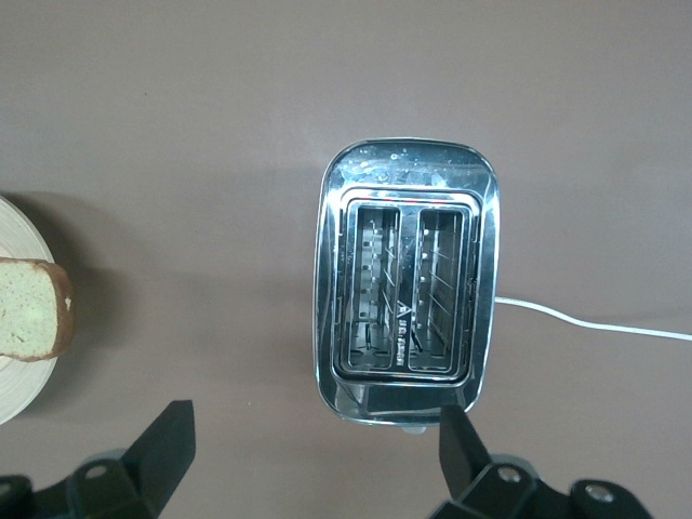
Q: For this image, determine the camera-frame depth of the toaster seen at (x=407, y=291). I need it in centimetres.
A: 35.8 centimetres.
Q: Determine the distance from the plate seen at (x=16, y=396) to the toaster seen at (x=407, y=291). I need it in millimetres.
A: 536 millimetres.
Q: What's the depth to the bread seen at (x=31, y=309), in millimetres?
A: 504 millimetres.
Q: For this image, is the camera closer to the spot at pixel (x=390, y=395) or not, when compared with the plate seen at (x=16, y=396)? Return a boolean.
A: True
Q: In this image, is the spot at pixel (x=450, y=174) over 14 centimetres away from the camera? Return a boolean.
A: True
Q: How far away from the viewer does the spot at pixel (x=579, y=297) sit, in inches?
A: 21.0 inches.
